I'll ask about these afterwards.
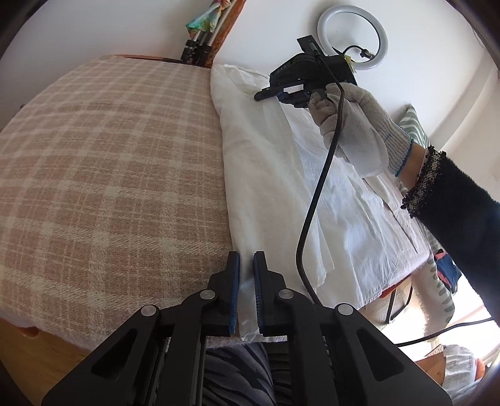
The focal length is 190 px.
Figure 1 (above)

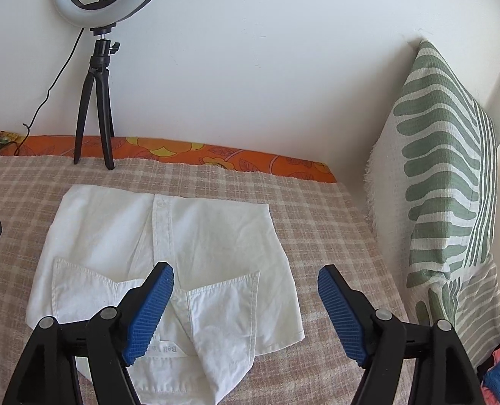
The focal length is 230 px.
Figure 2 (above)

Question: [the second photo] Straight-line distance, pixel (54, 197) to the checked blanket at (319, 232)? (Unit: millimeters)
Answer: 418 millimetres

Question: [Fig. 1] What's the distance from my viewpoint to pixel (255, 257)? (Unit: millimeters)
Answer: 118 millimetres

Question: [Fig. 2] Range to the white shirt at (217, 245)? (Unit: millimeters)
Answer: 256 millimetres

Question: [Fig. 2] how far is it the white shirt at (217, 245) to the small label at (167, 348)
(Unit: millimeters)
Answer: 125 millimetres

